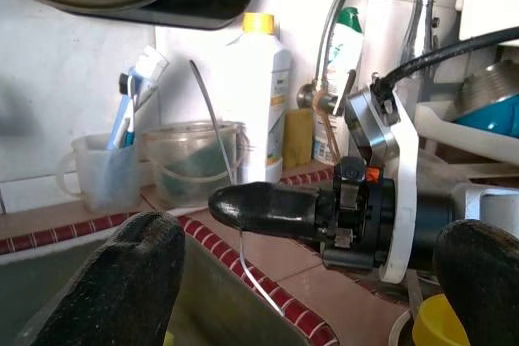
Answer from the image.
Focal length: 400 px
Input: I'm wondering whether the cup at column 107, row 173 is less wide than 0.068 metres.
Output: No.
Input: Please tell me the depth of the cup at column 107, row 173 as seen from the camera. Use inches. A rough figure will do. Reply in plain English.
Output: Measured from the camera, the cup at column 107, row 173 is 17 inches away.
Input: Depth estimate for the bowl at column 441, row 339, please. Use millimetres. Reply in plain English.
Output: In this image, the depth of the bowl at column 441, row 339 is roughly 211 millimetres.
